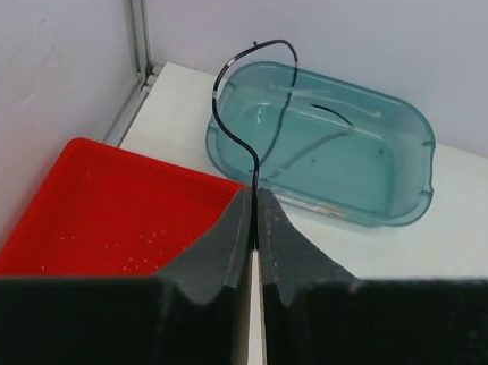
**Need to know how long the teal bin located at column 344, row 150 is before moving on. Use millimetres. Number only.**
359

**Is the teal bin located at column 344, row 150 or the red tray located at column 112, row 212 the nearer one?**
red tray

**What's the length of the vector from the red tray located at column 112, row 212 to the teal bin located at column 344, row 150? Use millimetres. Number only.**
412

